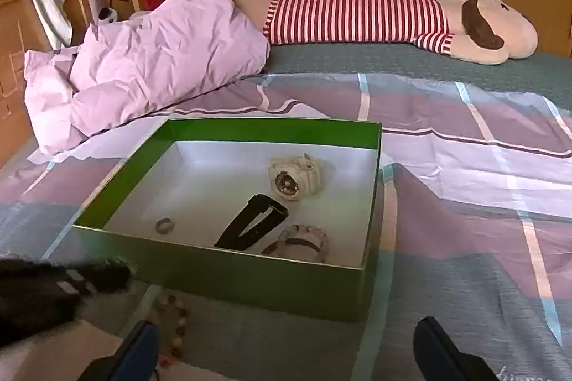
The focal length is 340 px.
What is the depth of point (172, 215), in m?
0.383
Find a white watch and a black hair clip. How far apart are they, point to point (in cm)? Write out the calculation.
White watch: at (297, 177), depth ≈ 35.2 cm
Black hair clip: at (253, 229), depth ≈ 33.3 cm
Gap across the image ≈ 7.0 cm
Depth gap = 35.2 - 33.3 = 1.9 cm
Total distance = sqrt(gap across the image^2 + depth gap^2) = sqrt(7.0^2 + 1.9^2) = 7.3 cm
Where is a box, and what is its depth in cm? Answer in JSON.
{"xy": [239, 279], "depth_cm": 25.8}
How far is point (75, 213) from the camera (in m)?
0.414
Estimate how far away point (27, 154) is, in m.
0.575
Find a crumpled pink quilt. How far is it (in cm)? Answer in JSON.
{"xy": [145, 74], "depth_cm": 56.5}
